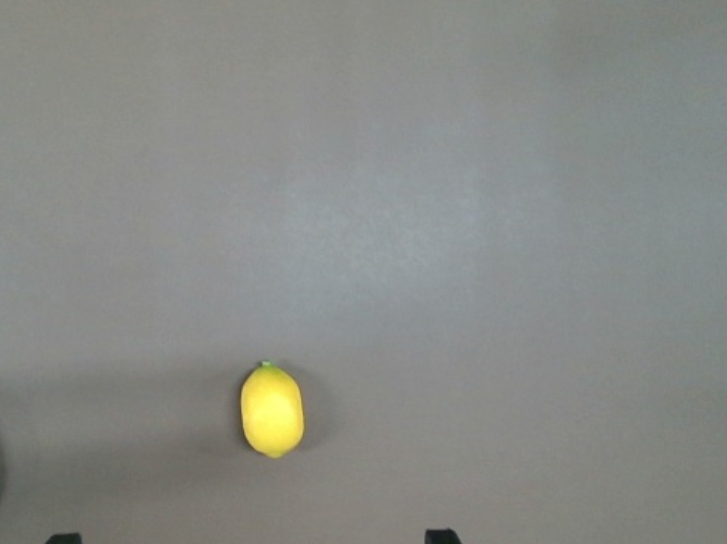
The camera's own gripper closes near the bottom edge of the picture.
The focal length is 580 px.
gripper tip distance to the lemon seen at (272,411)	15 inches
